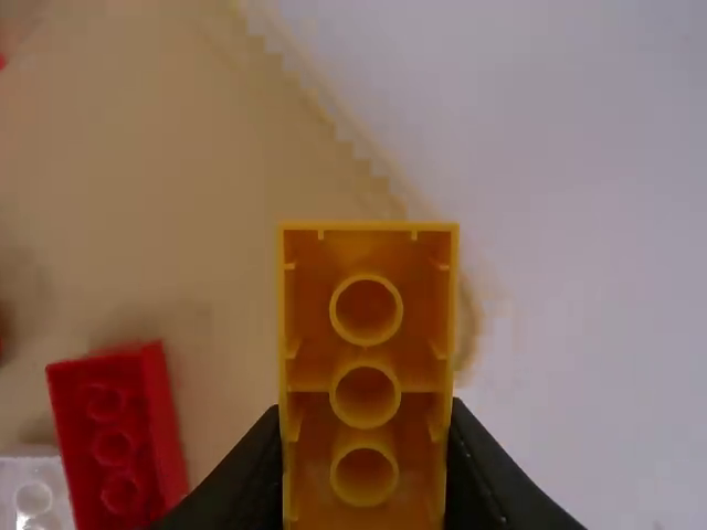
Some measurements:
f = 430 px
Let me check the distance from the yellow-orange brick seen at 367,375 to the red brick seen at 112,443. Report lengths in centimeters. Reply in plain English.
The estimated distance from the red brick seen at 112,443 to the yellow-orange brick seen at 367,375 is 11.5 centimetres.
I need to know: is the yellow-orange brick seen at 367,375 over 4 centimetres from the camera?
yes
Identify the one closer to the camera: the surface at 487,357 or the red brick seen at 112,443. Reply in plain English.
Of the red brick seen at 112,443 and the surface at 487,357, the one nearer the lens is the red brick seen at 112,443.
Where along the depth axis is the surface at 234,56, counting from the camera? Report lengths in centimeters. Reply in plain English.
The distance from the camera to the surface at 234,56 is 16.7 centimetres.
